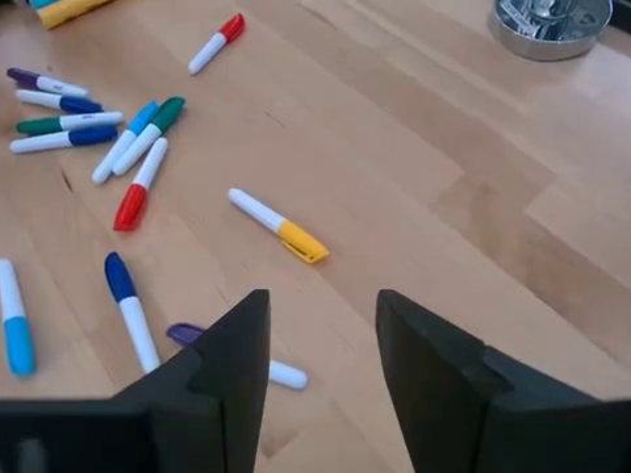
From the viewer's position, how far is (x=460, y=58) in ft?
1.29

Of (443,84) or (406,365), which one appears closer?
(406,365)

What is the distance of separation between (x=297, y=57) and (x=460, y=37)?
0.16 meters

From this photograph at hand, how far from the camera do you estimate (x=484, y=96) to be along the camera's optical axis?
36.8cm

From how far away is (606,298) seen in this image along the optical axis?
275mm

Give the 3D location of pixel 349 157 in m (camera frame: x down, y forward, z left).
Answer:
(-0.062, 0.334, -0.026)

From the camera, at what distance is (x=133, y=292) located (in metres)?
0.27

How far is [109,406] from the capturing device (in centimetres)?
3.5

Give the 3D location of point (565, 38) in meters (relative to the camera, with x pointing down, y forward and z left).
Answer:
(-0.172, 0.379, -0.217)

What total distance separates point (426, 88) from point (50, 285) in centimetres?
33.3

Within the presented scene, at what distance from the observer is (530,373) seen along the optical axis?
6.6cm

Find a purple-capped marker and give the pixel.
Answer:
(189, 334)

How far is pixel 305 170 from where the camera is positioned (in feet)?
1.08

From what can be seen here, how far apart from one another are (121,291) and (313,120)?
0.657ft

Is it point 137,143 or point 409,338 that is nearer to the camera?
point 409,338

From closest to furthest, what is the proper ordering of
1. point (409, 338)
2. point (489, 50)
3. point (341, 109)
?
point (409, 338) < point (341, 109) < point (489, 50)

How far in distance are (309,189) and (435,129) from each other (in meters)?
0.12

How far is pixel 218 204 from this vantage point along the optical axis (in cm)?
31.2
